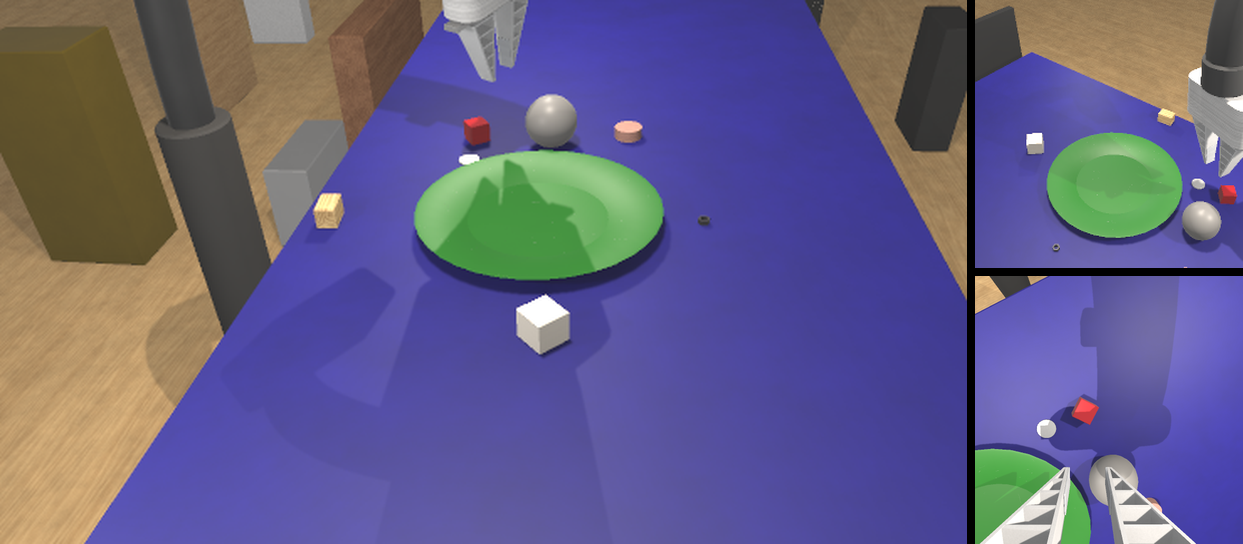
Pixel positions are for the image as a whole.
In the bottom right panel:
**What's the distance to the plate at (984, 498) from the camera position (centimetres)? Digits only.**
23.0

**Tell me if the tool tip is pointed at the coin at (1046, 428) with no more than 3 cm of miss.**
No

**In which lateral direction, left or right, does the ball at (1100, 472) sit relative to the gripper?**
right

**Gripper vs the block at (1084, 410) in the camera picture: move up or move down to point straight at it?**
up

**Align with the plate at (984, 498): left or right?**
left

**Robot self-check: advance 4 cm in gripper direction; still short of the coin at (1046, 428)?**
Yes

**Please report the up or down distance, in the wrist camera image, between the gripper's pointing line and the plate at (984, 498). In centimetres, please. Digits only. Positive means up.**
-7.3

